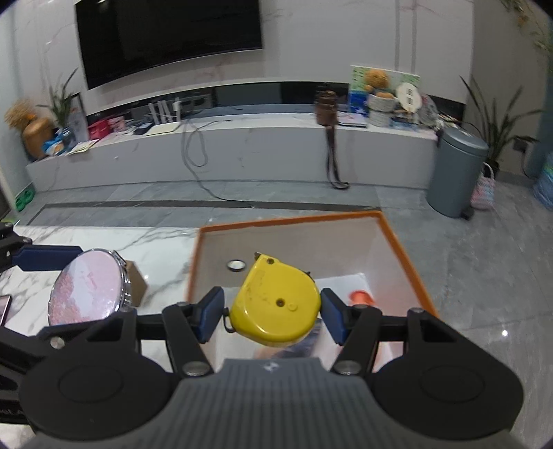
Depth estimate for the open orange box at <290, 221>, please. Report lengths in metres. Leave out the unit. 0.291
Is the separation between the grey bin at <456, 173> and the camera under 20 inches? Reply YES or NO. NO
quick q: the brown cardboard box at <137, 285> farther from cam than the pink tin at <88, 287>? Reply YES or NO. YES
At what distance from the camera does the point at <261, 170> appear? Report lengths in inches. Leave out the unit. 52.6
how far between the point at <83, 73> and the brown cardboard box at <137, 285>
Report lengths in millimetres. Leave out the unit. 1738
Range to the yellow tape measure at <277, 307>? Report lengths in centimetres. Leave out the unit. 12.9
